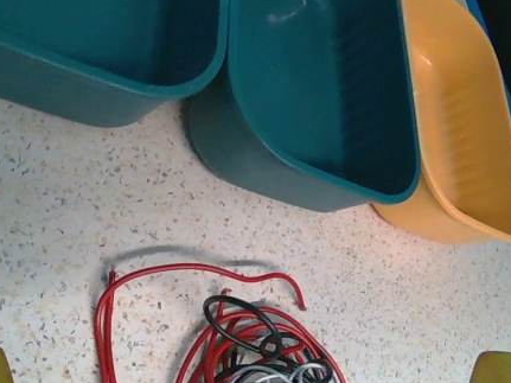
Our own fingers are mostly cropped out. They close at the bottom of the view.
The distance separating the yellow tray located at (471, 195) from the fingertips is 42.6 cm.
